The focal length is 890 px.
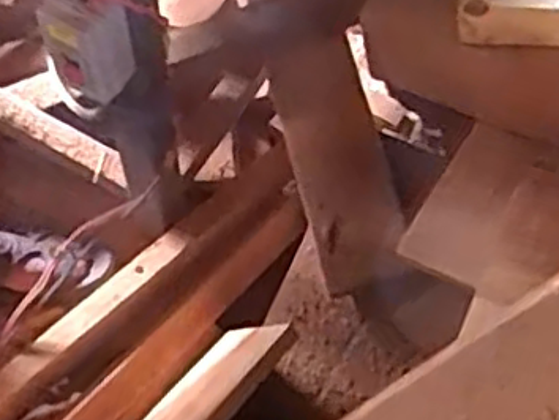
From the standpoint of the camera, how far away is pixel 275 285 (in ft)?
3.647

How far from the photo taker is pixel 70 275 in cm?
109.7

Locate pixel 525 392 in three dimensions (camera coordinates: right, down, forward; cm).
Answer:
(16.0, 11.9, 58.3)

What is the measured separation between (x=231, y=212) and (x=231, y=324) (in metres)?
0.159

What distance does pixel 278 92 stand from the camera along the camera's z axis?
1.103m

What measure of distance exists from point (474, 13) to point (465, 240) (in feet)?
0.581

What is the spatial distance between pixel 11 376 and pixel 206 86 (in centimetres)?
41.8

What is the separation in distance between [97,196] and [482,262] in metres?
0.564

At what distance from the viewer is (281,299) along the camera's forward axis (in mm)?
1068

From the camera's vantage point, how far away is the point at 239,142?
121.2 centimetres

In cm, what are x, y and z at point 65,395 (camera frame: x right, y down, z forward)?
(-24.8, 21.4, 105.1)

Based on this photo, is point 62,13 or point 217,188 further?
point 217,188

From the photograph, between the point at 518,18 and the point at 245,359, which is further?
the point at 245,359

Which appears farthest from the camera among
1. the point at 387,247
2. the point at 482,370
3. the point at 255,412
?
the point at 387,247

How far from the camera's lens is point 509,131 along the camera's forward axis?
72.8 cm

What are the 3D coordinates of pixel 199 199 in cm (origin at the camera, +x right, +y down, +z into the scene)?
(-10.5, -1.4, 117.5)

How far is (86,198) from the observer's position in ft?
3.615

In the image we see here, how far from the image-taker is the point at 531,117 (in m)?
0.692

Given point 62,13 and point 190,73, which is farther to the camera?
point 190,73

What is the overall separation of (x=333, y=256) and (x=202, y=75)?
29.2cm

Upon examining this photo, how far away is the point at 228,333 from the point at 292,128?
0.259 m

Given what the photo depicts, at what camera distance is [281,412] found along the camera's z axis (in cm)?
94.9

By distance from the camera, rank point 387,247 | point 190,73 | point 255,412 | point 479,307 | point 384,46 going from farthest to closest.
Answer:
point 190,73
point 387,247
point 255,412
point 384,46
point 479,307
